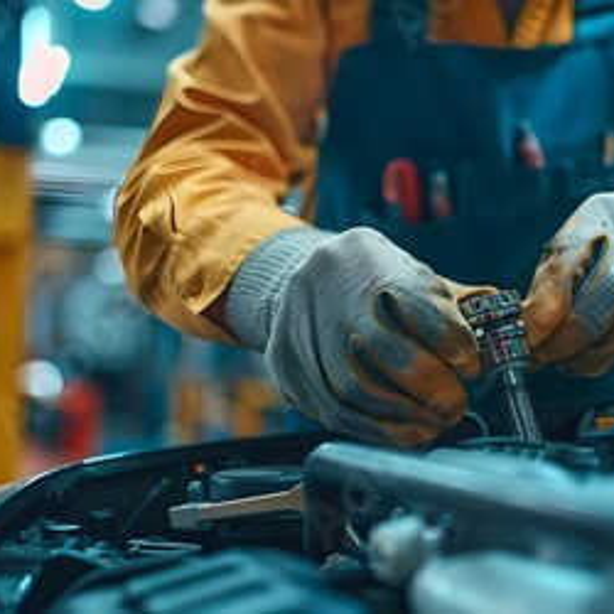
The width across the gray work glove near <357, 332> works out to 126mm.
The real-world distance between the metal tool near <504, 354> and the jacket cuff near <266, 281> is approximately 214mm.
